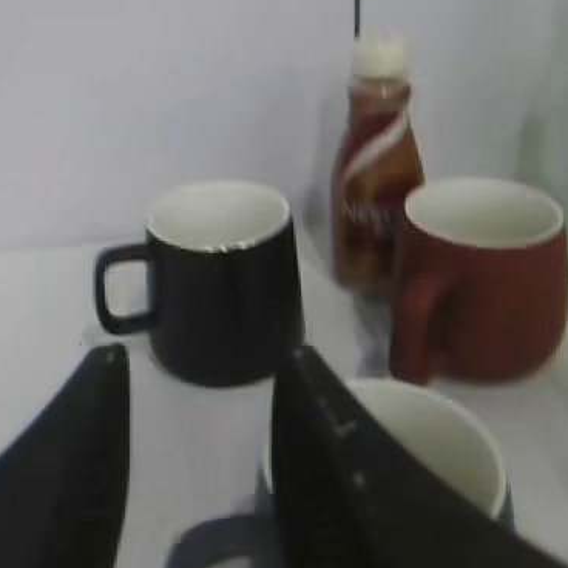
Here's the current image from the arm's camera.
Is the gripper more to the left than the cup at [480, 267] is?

yes

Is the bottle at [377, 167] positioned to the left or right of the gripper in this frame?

right

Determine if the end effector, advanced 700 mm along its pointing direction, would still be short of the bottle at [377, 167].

no

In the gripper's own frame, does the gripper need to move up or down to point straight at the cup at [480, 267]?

down

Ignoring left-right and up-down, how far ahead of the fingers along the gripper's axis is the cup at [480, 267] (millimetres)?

227 mm

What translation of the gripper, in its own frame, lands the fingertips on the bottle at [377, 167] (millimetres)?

112 mm right, 72 mm down, 325 mm forward

